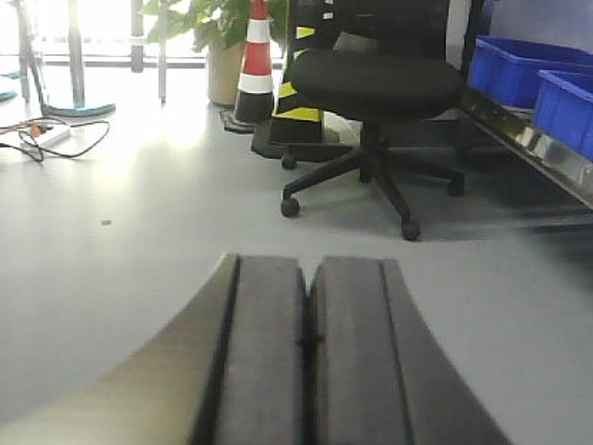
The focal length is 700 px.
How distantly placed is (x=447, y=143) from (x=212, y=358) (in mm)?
2746

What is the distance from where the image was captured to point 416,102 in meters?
1.892

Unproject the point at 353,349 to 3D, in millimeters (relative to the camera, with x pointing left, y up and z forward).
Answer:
(-7, -16, 94)

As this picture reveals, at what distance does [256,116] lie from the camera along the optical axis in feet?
9.155

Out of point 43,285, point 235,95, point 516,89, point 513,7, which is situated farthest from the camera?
point 235,95

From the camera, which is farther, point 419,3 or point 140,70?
point 140,70

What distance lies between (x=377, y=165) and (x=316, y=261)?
440 millimetres

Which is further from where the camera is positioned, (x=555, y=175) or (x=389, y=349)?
(x=555, y=175)

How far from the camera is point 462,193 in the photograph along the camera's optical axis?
2.372m

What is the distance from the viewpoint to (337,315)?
0.328 feet

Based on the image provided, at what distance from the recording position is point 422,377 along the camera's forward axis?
9.0 centimetres

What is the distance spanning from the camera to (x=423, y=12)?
2233 millimetres

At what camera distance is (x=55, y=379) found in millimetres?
1435

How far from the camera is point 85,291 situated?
5.631ft

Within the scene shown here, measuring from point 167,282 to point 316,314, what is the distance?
1707 millimetres

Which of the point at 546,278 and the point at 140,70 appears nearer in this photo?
the point at 546,278

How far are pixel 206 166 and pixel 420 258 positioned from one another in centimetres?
86.9

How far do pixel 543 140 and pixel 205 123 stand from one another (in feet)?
4.694

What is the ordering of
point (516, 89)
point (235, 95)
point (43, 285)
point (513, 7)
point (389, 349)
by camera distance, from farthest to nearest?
point (235, 95)
point (513, 7)
point (516, 89)
point (43, 285)
point (389, 349)

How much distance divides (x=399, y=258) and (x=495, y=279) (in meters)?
0.255

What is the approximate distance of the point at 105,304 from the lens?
1671 mm

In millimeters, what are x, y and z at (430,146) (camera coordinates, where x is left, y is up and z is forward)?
(-525, 297, 2742)

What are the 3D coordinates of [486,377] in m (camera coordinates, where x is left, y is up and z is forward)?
(-0.398, -0.321, 1.529)
